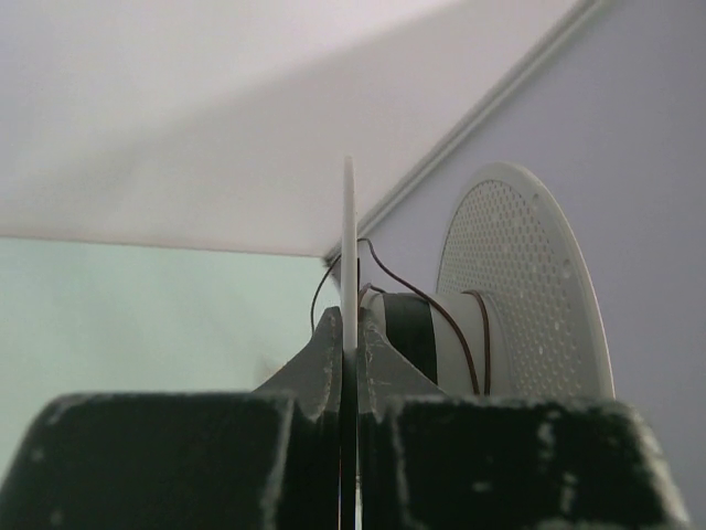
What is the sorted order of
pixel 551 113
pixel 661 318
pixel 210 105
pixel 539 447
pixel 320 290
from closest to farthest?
1. pixel 539 447
2. pixel 210 105
3. pixel 661 318
4. pixel 551 113
5. pixel 320 290

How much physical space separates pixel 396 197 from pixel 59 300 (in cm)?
69.2

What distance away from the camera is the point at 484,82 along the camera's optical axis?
0.85 m

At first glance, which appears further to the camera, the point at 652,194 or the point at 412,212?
the point at 412,212

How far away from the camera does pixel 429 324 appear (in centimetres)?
17.2

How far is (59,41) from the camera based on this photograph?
429 millimetres

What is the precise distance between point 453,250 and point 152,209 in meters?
0.59

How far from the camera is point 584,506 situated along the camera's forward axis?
3.0 cm

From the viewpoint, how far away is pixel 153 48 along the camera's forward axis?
0.48 meters

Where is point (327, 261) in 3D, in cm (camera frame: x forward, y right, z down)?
(110.4, -7.6, -1.8)

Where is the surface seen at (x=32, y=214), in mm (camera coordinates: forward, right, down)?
(570, -433, -71)

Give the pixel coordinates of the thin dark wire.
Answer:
[452,324]

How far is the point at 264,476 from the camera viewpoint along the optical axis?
32 mm

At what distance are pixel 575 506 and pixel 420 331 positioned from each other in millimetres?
141

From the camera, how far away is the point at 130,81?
496 millimetres

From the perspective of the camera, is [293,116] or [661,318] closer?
[293,116]

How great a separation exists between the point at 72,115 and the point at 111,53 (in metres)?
0.09

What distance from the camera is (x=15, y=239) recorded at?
0.57 meters
